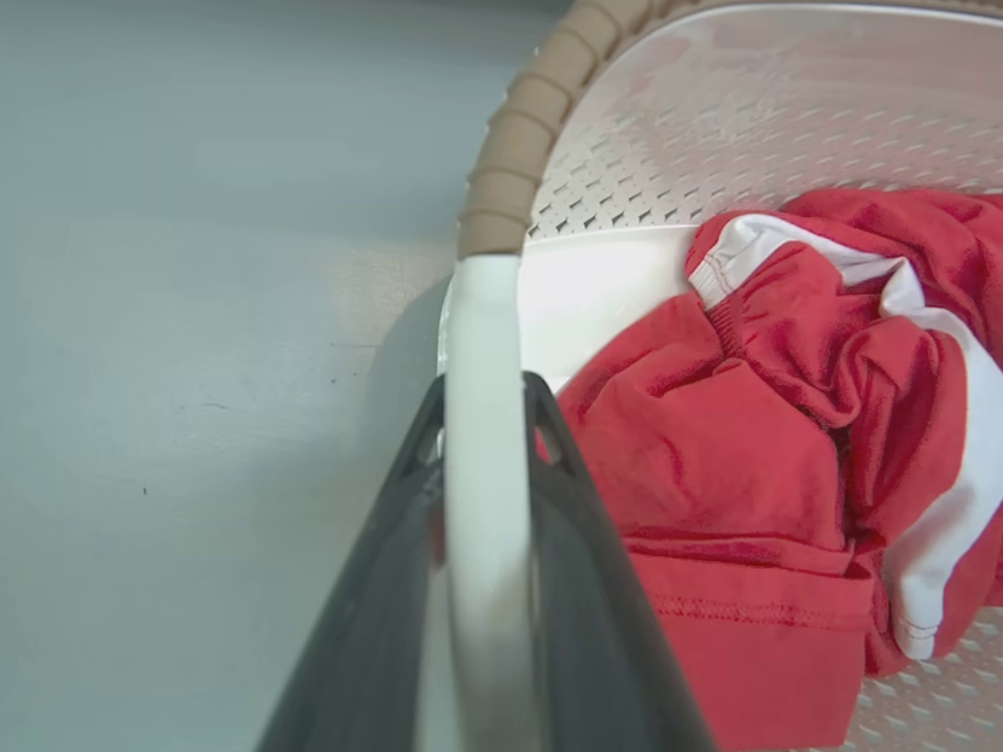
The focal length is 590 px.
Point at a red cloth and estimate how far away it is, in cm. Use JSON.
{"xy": [788, 414], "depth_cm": 19.0}
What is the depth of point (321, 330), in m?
0.220
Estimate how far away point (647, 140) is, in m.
0.175
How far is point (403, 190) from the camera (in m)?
0.231
